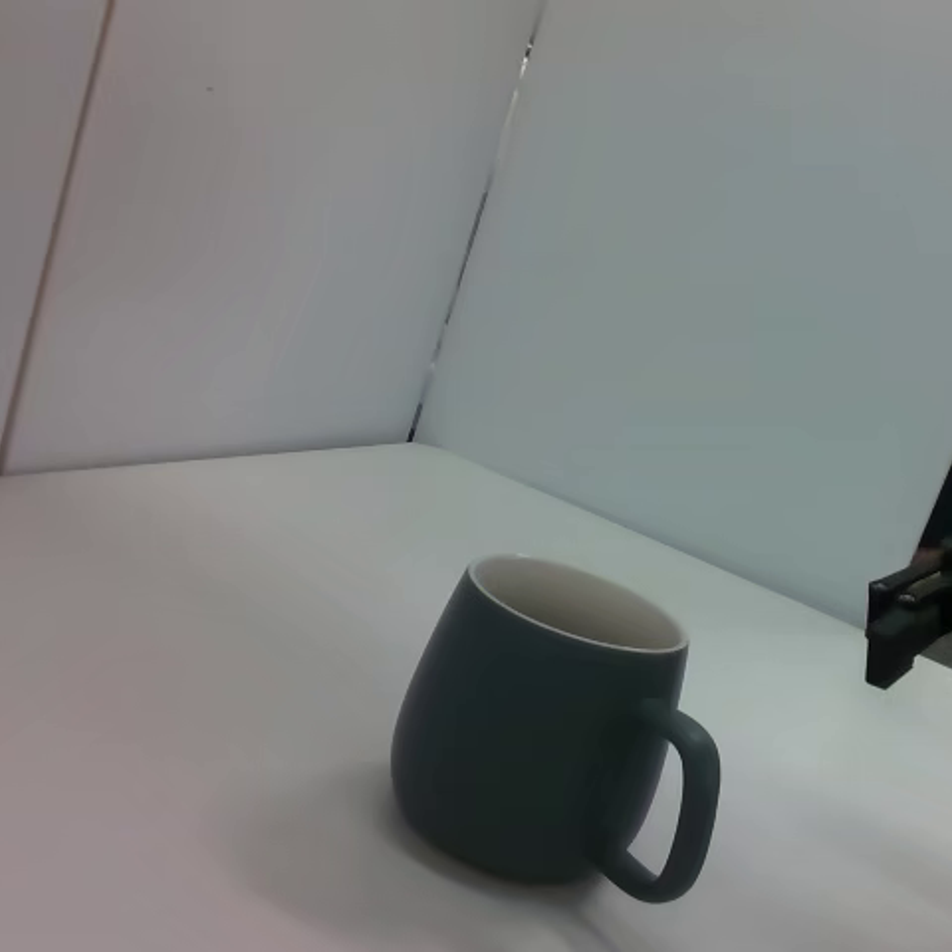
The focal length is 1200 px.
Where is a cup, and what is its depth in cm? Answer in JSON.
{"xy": [540, 724], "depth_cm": 38.5}
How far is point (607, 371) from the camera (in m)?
0.926
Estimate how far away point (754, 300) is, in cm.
88.2
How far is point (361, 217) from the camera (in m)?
0.794
